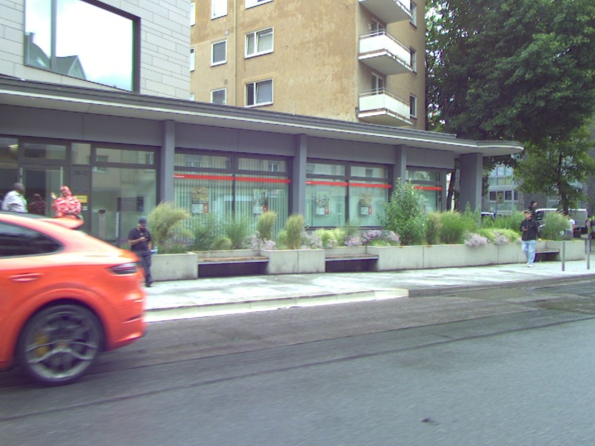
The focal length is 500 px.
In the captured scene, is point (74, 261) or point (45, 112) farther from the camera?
point (45, 112)

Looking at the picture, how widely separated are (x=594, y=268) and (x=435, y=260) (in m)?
4.71

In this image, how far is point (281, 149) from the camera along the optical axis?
711 inches

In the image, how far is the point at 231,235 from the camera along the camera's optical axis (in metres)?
13.3

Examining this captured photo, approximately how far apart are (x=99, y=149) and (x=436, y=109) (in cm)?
2907

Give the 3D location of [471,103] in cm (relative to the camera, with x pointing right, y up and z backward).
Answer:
(988, 659, -2920)

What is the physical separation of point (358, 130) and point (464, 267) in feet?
20.6

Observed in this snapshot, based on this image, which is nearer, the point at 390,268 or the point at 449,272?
the point at 449,272

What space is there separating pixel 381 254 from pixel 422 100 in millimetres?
19991

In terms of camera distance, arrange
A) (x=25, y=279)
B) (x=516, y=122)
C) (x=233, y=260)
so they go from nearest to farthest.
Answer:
(x=25, y=279), (x=233, y=260), (x=516, y=122)

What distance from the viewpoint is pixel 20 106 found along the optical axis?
13.0 meters

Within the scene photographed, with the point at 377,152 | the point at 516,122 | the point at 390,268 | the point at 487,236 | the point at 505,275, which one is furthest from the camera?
the point at 516,122

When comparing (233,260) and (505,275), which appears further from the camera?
(505,275)

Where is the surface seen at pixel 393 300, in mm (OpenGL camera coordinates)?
(1809, -1419, -9738)

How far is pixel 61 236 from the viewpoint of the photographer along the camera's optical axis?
4.74m

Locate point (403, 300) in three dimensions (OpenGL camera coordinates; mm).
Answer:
(2021, -1421, -9855)

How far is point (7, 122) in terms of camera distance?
12.9m

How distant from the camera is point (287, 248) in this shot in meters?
13.2

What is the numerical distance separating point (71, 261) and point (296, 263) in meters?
9.04

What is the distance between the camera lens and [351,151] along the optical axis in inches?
784

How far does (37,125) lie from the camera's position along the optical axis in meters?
13.3

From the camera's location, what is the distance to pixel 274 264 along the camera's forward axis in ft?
42.6

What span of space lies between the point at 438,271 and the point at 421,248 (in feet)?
6.28
